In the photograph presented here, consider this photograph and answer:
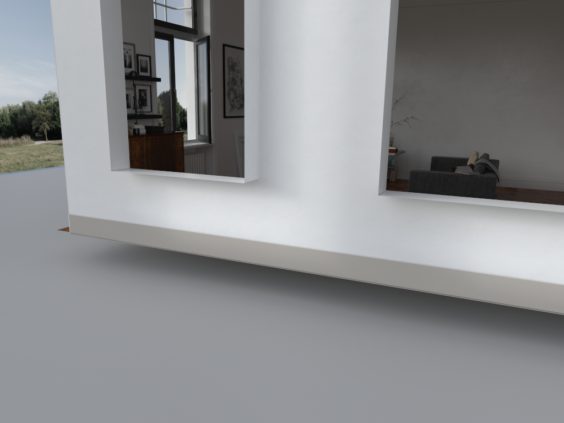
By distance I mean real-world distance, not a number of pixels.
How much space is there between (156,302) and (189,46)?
542 centimetres

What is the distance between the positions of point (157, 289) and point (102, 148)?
5.76ft

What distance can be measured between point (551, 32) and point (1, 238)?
1034 cm

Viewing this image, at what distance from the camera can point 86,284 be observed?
551 cm

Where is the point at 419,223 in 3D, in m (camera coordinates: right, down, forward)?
(1.21, 0.01, 4.32)

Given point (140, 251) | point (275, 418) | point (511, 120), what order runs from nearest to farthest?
1. point (275, 418)
2. point (140, 251)
3. point (511, 120)

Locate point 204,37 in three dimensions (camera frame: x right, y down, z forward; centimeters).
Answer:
(-136, -323, 853)

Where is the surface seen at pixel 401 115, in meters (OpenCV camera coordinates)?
(2.66, -2.36, 10.85)

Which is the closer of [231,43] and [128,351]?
[128,351]

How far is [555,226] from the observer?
12.7 ft

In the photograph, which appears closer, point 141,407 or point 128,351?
point 141,407

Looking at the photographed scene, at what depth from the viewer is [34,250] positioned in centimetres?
672

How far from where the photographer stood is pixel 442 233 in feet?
14.0

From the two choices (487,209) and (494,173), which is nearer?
(487,209)

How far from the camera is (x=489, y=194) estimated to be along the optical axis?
23.4ft

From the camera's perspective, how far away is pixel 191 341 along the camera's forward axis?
4231 millimetres

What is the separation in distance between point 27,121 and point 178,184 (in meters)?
5.51

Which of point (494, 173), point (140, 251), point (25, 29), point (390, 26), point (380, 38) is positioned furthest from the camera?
point (25, 29)

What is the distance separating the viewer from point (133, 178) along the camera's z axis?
18.2 ft

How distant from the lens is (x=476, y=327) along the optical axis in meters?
4.59

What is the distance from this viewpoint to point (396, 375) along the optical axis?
3.75 metres

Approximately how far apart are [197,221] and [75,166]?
1798 mm

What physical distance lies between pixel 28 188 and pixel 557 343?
439 inches
